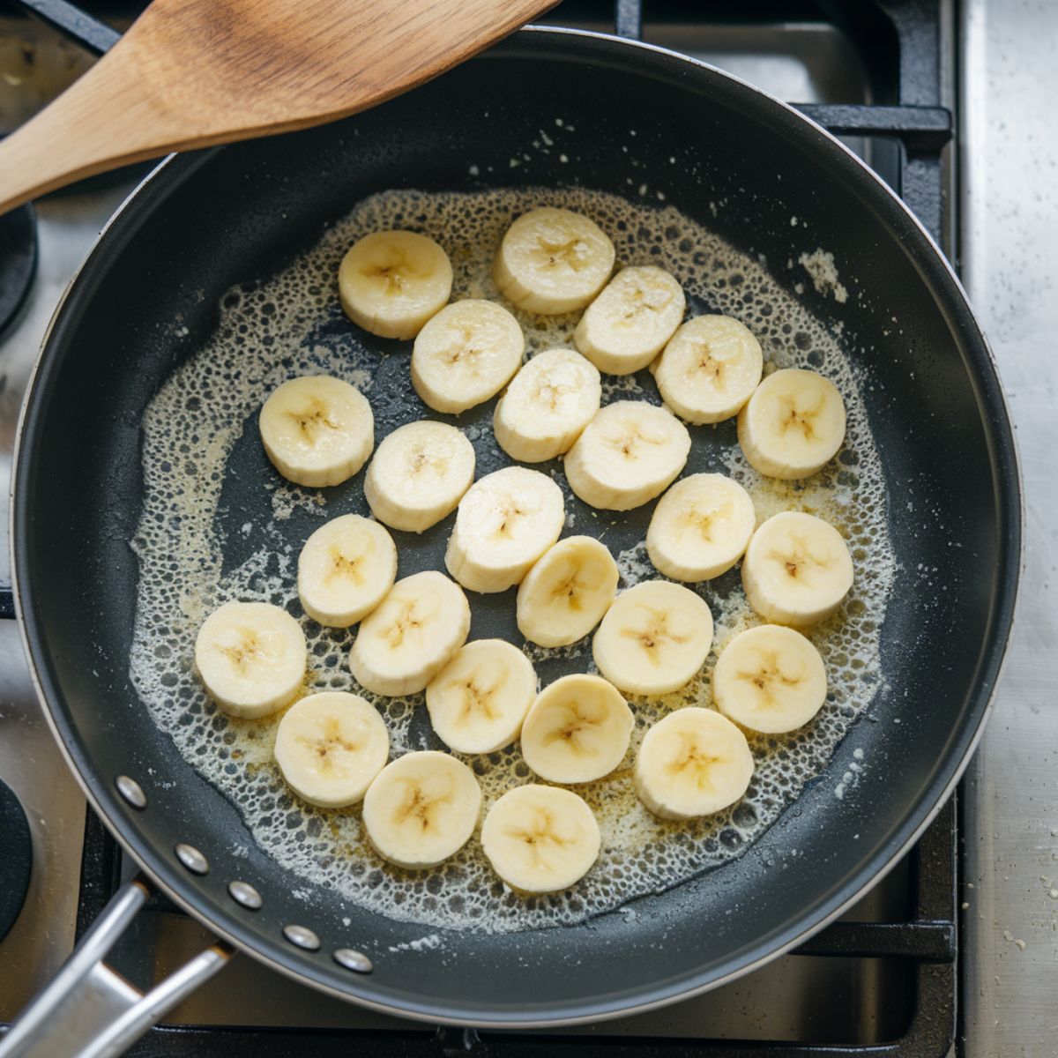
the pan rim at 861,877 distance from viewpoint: 0.455 meters
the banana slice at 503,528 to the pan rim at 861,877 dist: 0.143 meters
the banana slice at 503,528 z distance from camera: 0.504 meters
